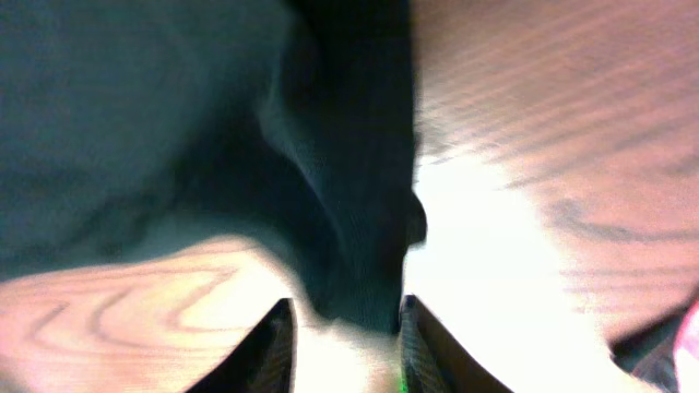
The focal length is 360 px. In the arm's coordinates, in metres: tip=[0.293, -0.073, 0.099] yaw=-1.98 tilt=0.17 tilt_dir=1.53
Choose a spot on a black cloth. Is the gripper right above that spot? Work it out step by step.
Black cloth: at (340, 218)
Spot straight below the gripper: (378, 169)
Error right in the picture ≈ -0.018 m
Error up in the picture ≈ -0.025 m
Picture right, in the arm's axes = (cos(yaw), sin(yaw)) = (cos(-1.98), sin(-1.98)) = (-0.398, -0.917)
Picture up, in the arm's axes = (-sin(yaw), cos(yaw)) = (0.917, -0.398)
Move = error right × picture right + error up × picture up = -0.018 × (-0.398, -0.917) + (-0.025) × (0.917, -0.398) = (-0.016, 0.026) m
Goal = tip + move = (0.293, -0.073) + (-0.016, 0.026) = (0.277, -0.047) m
Length of the move = √((-0.016)² + 0.026²) = 0.031 m
Lined up (within 0.02 m)? 0.031 ≥ 0.02, so no
